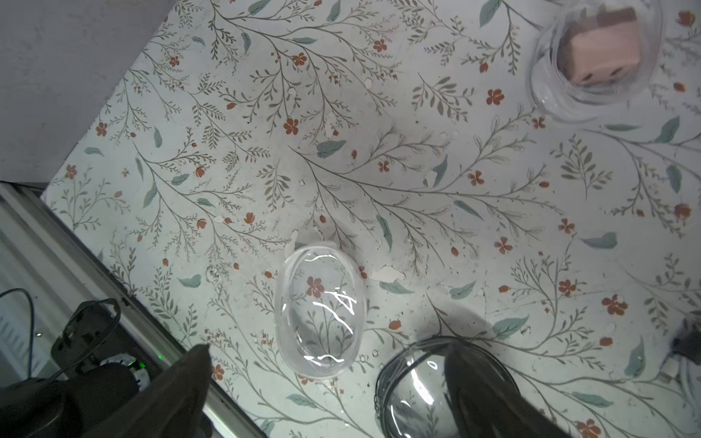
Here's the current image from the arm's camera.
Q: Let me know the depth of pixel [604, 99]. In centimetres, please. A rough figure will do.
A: 22 cm.
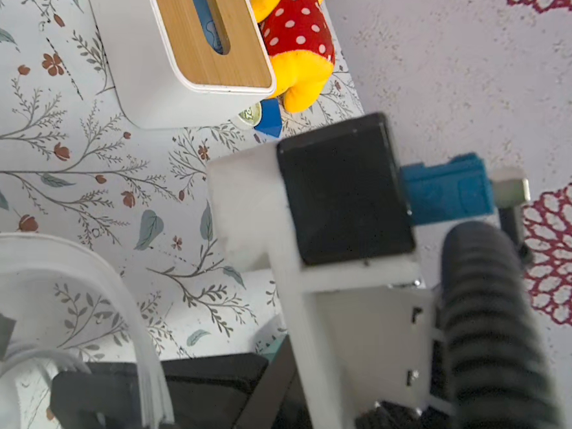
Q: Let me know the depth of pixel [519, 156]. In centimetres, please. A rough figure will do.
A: 67 cm.
